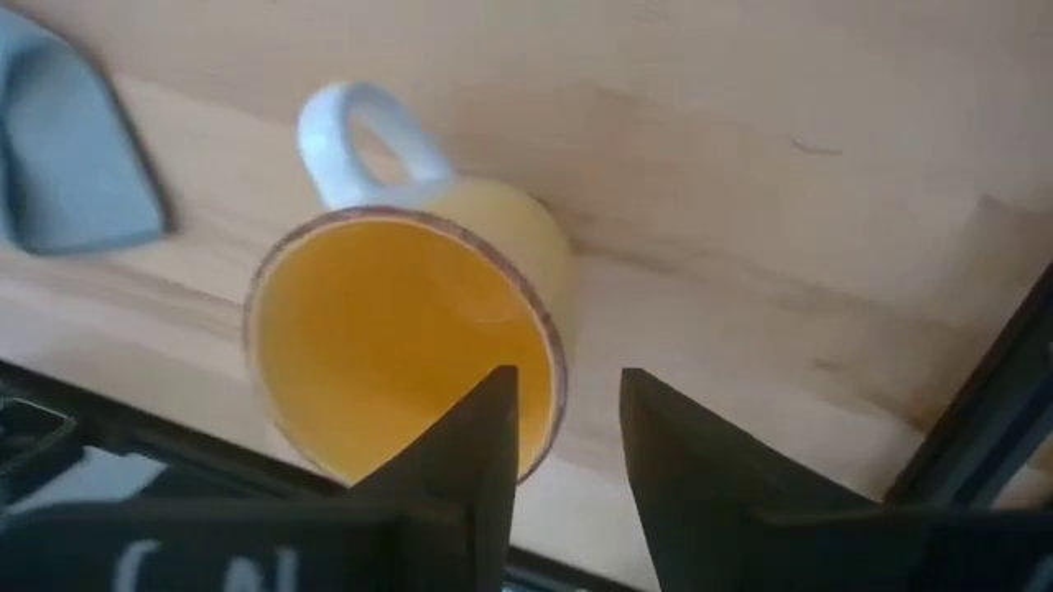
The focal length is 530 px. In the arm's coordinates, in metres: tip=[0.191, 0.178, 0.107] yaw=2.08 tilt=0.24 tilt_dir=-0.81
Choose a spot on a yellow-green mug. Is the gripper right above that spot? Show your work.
Yellow-green mug: at (356, 313)
Going straight down, the gripper lands at: (616, 227)
Offset right in the image ~ -0.066 m
Offset up in the image ~ -0.004 m
Image right, in the arm's axes = (cos(yaw), sin(yaw)) = (cos(2.08), sin(2.08)) = (-0.487, 0.873)
Image up, in the arm's axes = (-sin(yaw), cos(yaw)) = (-0.873, -0.487)
Move = offset right * image right + offset up * image up = -0.066 * (-0.487, 0.873) + (-0.004) * (-0.873, -0.487) = (0.036, -0.056) m
New position = tip + move = (0.191, 0.178) + (0.036, -0.056) = (0.227, 0.122) m
Length of the move = sqrt(0.036**2 + (-0.056)**2) = 0.067 m
Lined up (within 0.02 m)? 0.067 >= 0.02, so no
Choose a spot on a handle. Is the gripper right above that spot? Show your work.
Handle: at (349, 186)
Going straight down, the gripper lands at: (616, 227)
Offset right in the image ~ -0.062 m
Offset up in the image ~ 0.032 m
Image right, in the arm's axes = (cos(yaw), sin(yaw)) = (cos(2.08), sin(2.08)) = (-0.487, 0.873)
Image up, in the arm's axes = (-sin(yaw), cos(yaw)) = (-0.873, -0.487)
Move = offset right * image right + offset up * image up = -0.062 * (-0.487, 0.873) + 0.032 * (-0.873, -0.487) = (0.002, -0.070) m
New position = tip + move = (0.191, 0.178) + (0.002, -0.070) = (0.193, 0.108) m
Length of the move = sqrt(0.002**2 + (-0.070)**2) = 0.070 m
Lined up (within 0.02 m)? 0.070 >= 0.02, so no
